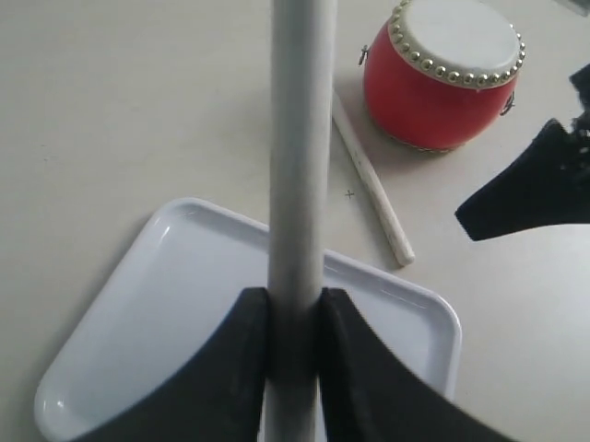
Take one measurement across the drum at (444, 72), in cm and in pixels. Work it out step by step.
Actual size ≈ 13.4 cm
Edges: (370, 48), (511, 95)
Size in the image = √((511 − 370)² + (95 − 48)²) = 149 px
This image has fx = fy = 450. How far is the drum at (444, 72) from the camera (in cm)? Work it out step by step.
Distance = focal length × actual size / size in the image = 450 × 13.4 / 149 = 40.5 cm
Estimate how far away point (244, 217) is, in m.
0.38
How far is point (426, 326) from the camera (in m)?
0.36
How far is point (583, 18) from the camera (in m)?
0.62
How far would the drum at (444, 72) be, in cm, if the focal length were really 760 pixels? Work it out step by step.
Distance = focal length × actual size / size in the image = 760 × 13.4 / 149 = 68.3 cm
